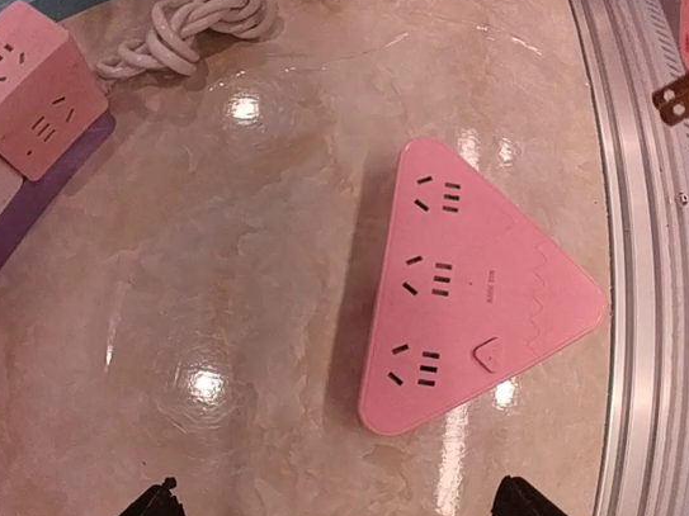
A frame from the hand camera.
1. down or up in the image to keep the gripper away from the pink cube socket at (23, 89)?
Down.
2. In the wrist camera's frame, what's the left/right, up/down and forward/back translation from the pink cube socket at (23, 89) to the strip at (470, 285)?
7.8 in to the right, 3.3 in down and 2.1 in forward.
